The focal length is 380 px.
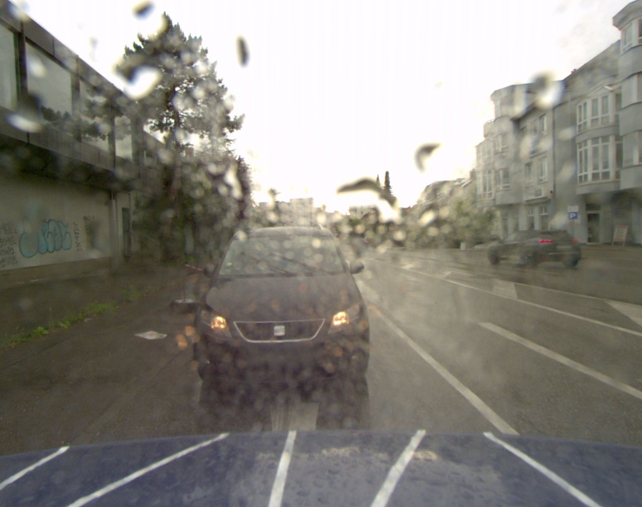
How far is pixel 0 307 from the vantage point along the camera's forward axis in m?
7.86

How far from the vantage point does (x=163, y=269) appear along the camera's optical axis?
17979mm

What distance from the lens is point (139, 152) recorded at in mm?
16553

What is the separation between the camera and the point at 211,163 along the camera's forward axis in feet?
92.0

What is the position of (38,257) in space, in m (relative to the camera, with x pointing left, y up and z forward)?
(9.10, -0.12, 11.60)

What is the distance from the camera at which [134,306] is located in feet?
29.9

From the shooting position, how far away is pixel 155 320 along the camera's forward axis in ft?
24.5

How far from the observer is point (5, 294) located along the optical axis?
9589 mm

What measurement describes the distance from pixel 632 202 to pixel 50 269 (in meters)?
30.2

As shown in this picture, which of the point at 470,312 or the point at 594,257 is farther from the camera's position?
the point at 594,257

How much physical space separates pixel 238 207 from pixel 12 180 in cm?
1950

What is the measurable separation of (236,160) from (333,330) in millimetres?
27687

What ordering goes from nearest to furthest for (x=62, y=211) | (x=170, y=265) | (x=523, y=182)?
(x=62, y=211), (x=170, y=265), (x=523, y=182)

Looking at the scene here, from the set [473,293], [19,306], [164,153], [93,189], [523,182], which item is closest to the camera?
[19,306]

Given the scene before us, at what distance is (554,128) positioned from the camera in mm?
24751

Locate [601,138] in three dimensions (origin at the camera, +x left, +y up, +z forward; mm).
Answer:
(-15228, 6332, 21810)

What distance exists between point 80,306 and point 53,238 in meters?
5.67

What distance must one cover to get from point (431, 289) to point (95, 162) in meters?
12.0

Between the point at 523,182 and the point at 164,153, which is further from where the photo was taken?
the point at 523,182

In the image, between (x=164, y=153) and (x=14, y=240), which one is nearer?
(x=14, y=240)

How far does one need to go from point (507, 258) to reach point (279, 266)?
13.4 metres

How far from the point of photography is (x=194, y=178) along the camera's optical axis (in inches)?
822

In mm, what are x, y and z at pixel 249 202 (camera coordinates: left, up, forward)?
(6432, 4467, 32922)
